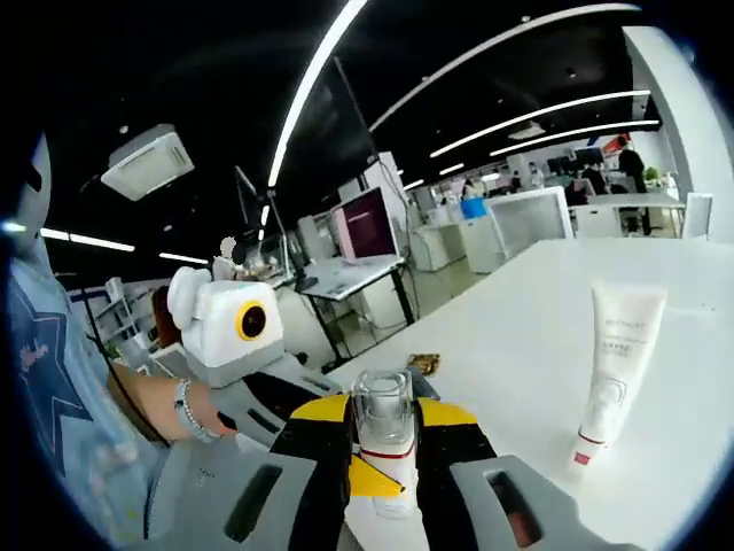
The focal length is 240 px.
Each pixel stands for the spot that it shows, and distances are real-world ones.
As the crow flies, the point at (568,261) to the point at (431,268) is 300.6 cm.
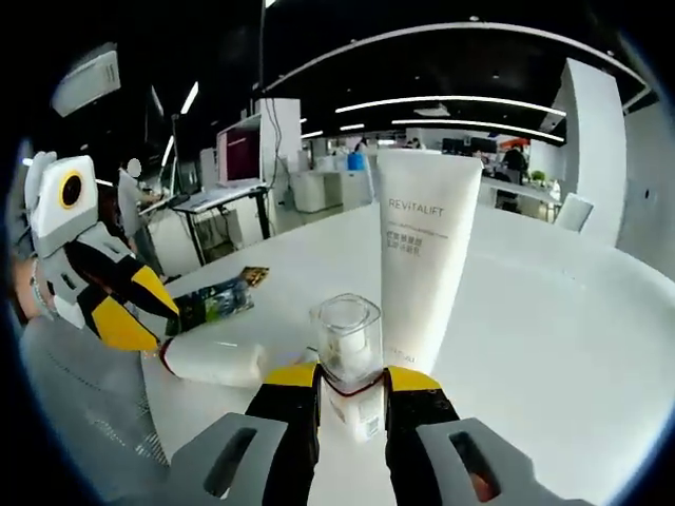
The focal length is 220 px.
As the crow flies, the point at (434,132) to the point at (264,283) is 528.0 cm.
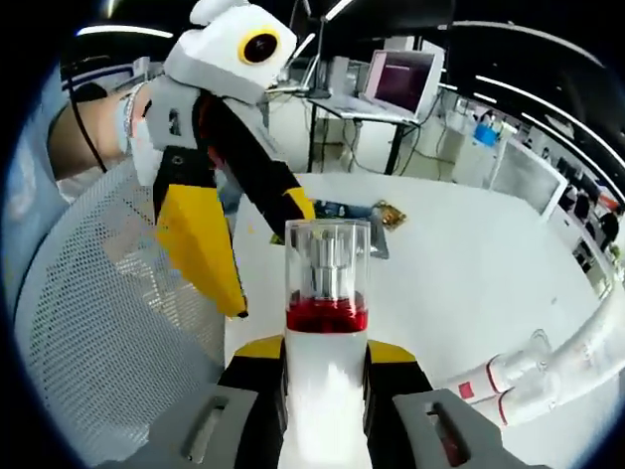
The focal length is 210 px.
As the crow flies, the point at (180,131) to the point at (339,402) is 14.9 cm.
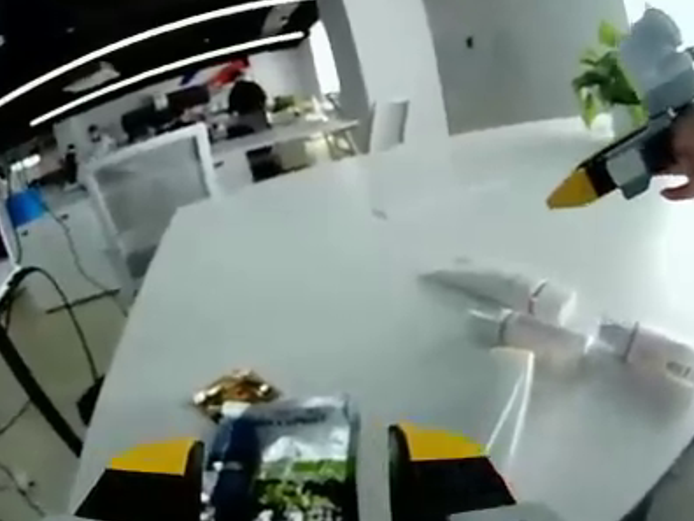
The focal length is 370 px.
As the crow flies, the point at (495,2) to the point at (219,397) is 365.3 cm.
